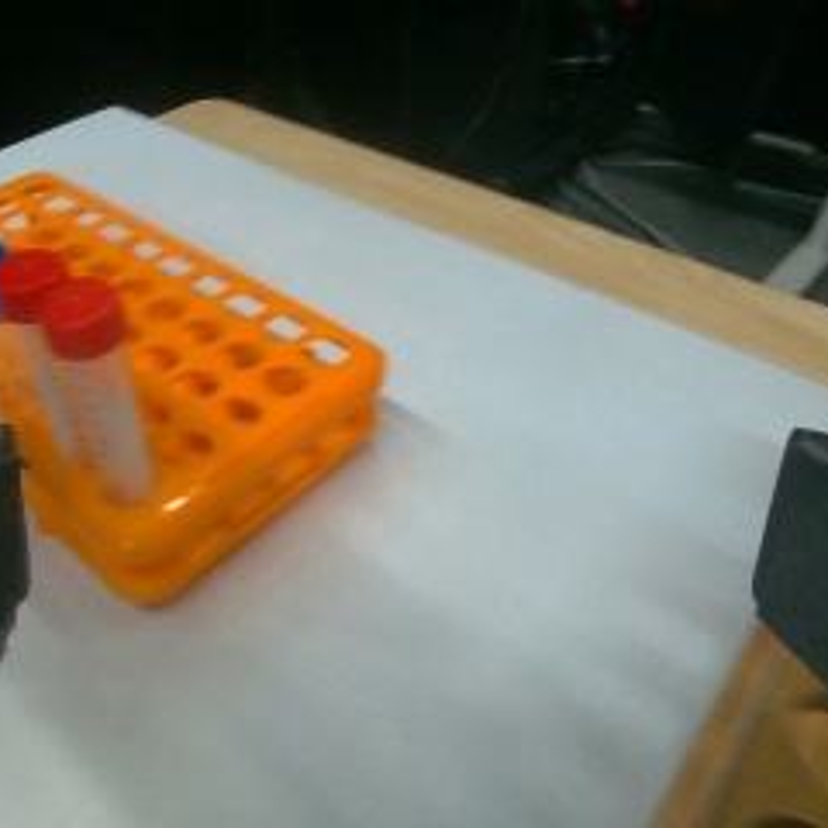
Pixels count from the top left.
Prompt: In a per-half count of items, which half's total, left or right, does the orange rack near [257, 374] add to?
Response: left

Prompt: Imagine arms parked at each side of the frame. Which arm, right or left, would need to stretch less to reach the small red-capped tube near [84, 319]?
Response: left

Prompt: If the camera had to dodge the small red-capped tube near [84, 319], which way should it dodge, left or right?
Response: right

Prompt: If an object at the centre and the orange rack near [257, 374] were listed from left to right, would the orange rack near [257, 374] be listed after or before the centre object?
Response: before

